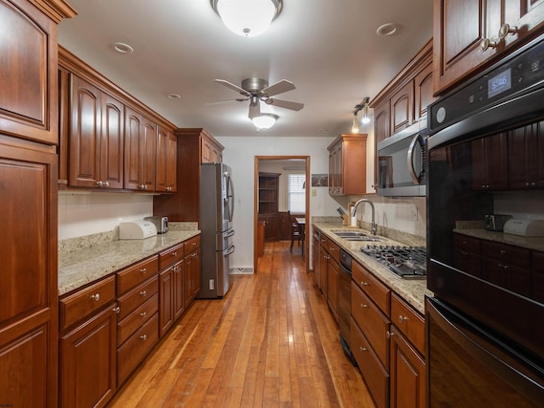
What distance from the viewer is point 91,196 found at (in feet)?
8.41

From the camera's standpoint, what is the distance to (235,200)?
15.9ft

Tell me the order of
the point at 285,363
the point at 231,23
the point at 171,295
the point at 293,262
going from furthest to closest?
the point at 293,262
the point at 171,295
the point at 285,363
the point at 231,23

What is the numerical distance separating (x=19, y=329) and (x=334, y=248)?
93.0 inches

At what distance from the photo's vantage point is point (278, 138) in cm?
485

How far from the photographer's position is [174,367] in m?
2.17

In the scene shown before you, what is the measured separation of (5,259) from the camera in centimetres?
105

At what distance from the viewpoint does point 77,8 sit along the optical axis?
160cm

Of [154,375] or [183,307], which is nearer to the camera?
[154,375]

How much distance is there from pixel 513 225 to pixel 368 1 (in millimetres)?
1477

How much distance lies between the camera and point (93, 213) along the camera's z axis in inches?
101

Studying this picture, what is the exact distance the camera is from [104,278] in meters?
1.67

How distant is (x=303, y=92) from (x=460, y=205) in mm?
2326

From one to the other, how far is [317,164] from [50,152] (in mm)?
4070

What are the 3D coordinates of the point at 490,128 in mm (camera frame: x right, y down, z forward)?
(535, -185, 660)

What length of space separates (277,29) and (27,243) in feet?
5.82

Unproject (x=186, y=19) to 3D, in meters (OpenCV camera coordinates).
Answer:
(-0.52, -1.13, 1.69)

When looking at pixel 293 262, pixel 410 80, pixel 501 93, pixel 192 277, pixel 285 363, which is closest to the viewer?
pixel 501 93

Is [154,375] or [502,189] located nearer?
[502,189]

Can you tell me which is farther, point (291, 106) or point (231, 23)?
point (291, 106)

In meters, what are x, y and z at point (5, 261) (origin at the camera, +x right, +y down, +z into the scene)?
(-1.00, 0.22, 1.05)

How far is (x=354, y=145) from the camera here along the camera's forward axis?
371cm

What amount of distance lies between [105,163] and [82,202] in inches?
19.9
